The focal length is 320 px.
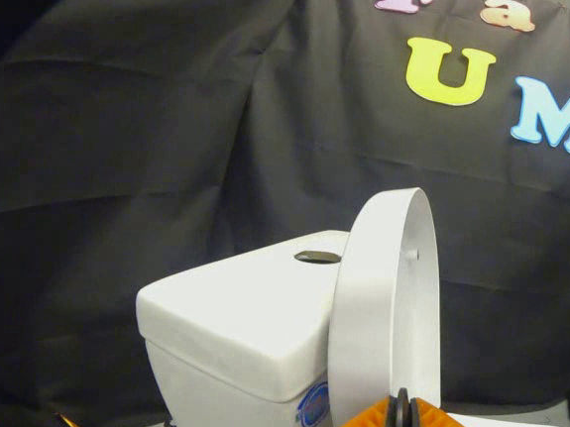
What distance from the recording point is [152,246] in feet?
3.02

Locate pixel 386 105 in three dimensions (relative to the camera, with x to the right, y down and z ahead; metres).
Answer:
(0.299, -0.420, 0.995)

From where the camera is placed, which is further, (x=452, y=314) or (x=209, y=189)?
(x=209, y=189)

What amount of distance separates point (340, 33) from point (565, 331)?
152.0cm

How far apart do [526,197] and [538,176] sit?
0.323ft

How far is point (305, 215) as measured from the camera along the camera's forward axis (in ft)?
3.33

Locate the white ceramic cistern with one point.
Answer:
[232, 333]

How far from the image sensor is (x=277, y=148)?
1.04m

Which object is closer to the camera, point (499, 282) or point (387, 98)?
point (499, 282)

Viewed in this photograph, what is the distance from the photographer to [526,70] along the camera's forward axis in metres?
0.88

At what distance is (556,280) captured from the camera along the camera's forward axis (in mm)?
755

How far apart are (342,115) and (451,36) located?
0.60 metres

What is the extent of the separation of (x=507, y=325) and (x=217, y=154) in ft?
3.75

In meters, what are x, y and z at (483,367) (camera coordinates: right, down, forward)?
(0.626, 0.585, 0.809)

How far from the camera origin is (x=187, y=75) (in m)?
0.92

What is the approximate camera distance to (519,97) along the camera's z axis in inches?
34.23

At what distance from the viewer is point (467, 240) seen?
0.87 metres
